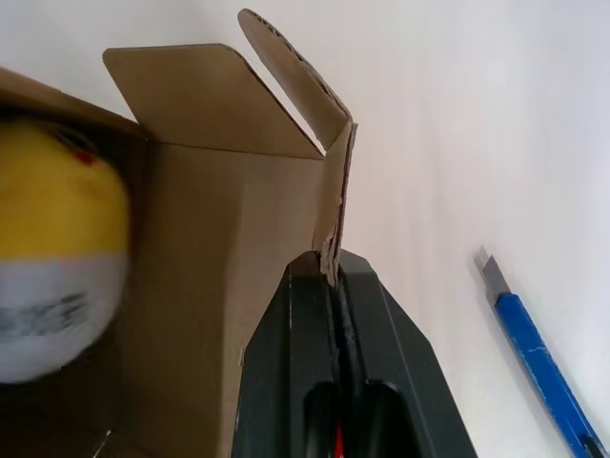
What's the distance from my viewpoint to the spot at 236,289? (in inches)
5.3
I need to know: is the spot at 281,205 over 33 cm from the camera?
No.
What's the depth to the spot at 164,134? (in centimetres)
14.4
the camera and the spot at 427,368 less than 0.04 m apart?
No.
